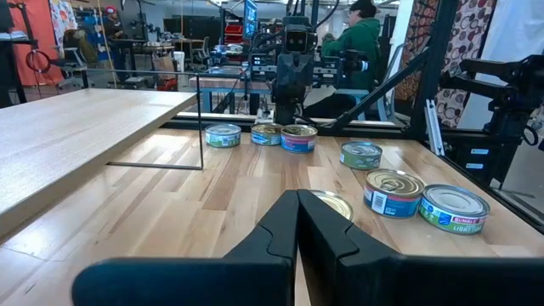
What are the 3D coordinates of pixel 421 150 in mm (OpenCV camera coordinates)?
(361, -11, 671)

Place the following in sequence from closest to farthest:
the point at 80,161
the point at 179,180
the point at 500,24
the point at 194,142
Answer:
the point at 80,161, the point at 179,180, the point at 194,142, the point at 500,24

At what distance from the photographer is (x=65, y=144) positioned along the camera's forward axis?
0.235m

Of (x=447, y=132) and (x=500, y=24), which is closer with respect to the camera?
(x=447, y=132)

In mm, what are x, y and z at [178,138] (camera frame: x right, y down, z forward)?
(-238, -41, 687)

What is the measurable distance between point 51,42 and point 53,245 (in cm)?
480.5

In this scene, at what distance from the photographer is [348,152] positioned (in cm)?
56.5

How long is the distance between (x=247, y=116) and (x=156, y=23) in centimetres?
419.9

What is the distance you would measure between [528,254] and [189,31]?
4617 millimetres

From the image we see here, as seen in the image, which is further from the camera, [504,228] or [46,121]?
[504,228]

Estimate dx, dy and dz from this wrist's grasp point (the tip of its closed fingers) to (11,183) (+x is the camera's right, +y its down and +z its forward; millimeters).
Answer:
(-176, -2, 62)

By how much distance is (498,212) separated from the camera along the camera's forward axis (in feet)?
1.407

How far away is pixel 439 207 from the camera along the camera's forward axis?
1.252ft

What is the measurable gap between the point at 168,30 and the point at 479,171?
451.9 centimetres

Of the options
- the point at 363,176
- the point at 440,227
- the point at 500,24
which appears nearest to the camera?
the point at 440,227

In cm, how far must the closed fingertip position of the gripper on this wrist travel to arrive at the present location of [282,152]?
51.8

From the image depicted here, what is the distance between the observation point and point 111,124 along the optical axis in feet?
0.974

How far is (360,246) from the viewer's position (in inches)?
2.45

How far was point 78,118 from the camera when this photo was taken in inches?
12.22

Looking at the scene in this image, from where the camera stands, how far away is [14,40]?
3339mm

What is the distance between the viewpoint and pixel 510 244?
361mm

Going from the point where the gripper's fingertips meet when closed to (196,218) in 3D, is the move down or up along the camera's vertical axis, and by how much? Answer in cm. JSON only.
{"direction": "down", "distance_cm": 7.0}

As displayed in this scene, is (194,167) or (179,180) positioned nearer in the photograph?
(179,180)

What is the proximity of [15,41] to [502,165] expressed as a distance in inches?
189.69

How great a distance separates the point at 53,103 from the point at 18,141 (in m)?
0.168

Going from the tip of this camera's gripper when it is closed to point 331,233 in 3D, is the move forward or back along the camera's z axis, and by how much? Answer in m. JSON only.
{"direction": "back", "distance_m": 0.040}

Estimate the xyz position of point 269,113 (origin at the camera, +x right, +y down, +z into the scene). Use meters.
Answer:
(-0.012, -0.126, 0.826)
